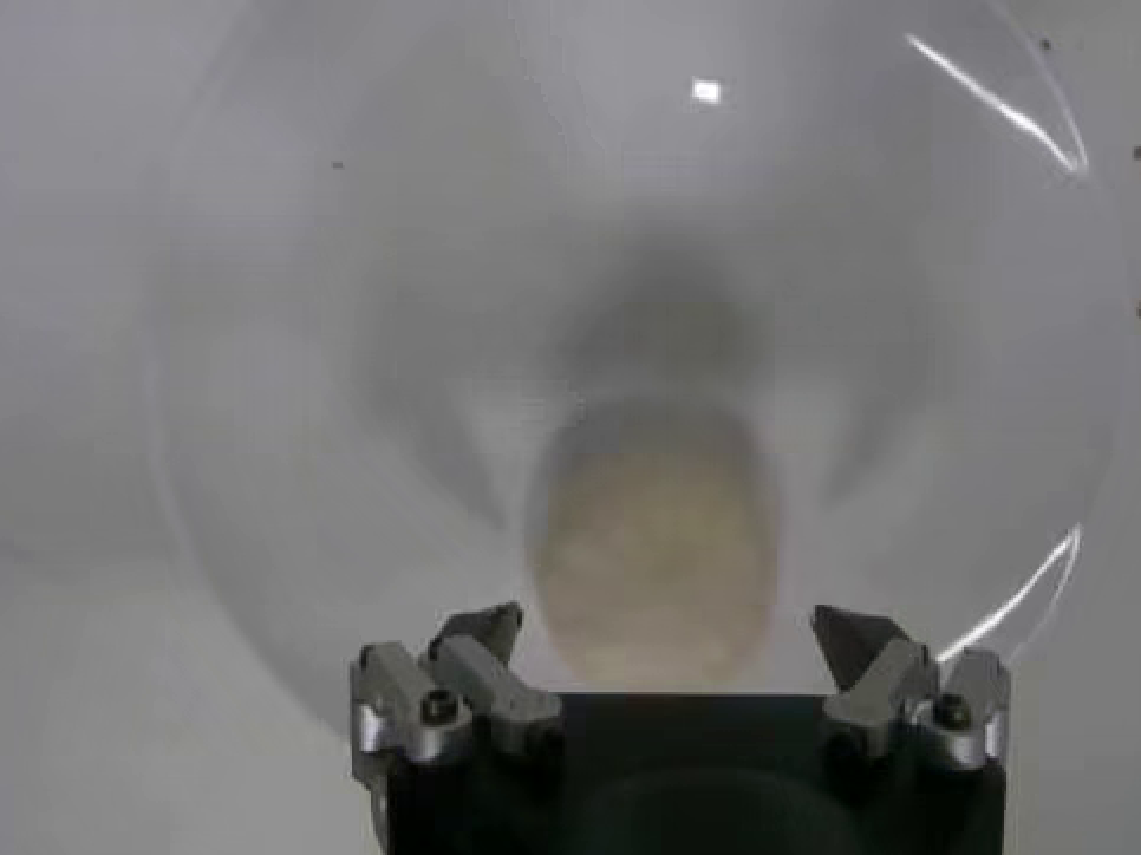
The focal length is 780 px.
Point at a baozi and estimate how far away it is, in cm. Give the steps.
Location: (653, 549)
Opposite edges: (532, 543), (776, 543)
Size in pixels = 776 − 532 = 244 px
True size ≈ 8.3 cm
Distance = focal length × true size ÷ size in pixels = 780 × 8.3 ÷ 244 = 26.5 cm
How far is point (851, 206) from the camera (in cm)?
26.5
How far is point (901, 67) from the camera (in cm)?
25.7
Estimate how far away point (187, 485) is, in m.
0.247
